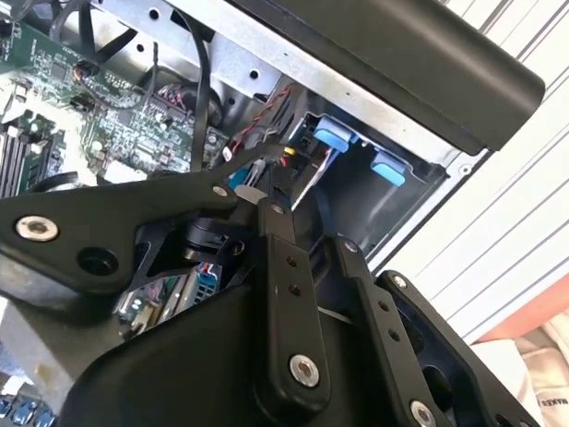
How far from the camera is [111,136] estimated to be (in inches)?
12.28

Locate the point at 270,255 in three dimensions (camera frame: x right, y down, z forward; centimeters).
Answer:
(-0.3, 1.0, 9.0)

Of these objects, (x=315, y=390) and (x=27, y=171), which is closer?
(x=315, y=390)

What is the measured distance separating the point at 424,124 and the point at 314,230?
2.48 inches

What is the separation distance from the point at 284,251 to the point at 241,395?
39mm

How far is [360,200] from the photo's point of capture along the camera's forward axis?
237 mm

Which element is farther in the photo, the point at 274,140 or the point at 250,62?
the point at 250,62

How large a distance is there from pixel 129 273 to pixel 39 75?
11.91 inches

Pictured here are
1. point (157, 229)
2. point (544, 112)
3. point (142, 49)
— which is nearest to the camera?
point (157, 229)

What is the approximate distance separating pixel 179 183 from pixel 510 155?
0.332 meters

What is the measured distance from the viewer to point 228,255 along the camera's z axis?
0.109m

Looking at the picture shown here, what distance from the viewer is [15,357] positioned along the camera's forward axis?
0.065 m

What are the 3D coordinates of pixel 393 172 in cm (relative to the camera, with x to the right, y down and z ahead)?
(4.9, -1.8, 16.6)

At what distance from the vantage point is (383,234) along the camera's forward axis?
0.194 meters

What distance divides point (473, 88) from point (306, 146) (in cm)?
7.2

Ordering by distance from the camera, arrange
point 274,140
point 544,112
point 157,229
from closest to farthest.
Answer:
point 157,229 → point 274,140 → point 544,112

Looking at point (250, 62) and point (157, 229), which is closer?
point (157, 229)

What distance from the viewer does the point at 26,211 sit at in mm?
68

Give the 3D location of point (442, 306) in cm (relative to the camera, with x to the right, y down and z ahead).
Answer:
(18.7, 11.1, 43.4)

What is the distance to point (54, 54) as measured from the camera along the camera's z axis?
279 mm

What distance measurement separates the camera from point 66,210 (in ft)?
0.239

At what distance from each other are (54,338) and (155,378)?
0.019m

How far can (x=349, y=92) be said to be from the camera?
0.461 feet
